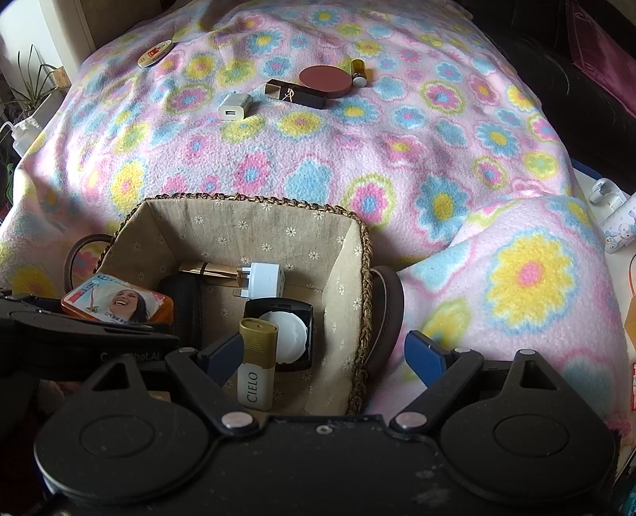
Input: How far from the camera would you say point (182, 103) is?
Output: approximately 33.3 centimetres
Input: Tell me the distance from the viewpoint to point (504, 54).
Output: approximately 58.5 centimetres
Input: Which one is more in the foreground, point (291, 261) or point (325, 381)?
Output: point (325, 381)
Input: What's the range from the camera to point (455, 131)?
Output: approximately 32.7 centimetres
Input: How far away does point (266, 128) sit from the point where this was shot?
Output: approximately 29.5 centimetres
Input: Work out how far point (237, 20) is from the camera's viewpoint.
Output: approximately 39.9 centimetres
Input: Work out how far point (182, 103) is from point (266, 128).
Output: approximately 15.8 centimetres
